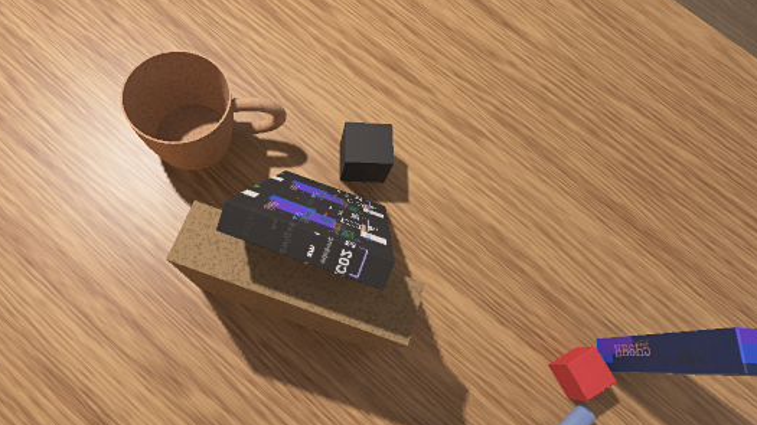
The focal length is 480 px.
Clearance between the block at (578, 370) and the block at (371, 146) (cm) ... 19.0
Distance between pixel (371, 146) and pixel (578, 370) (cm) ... 22.0
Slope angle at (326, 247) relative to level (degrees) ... 28
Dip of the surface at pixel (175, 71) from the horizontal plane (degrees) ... 86
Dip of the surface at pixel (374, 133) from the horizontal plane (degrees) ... 0
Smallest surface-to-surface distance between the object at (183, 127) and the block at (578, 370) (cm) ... 27.3
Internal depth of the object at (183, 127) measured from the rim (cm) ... 6.1
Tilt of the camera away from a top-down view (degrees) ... 21
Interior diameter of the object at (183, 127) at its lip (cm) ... 7.1
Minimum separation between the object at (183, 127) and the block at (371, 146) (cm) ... 4.5
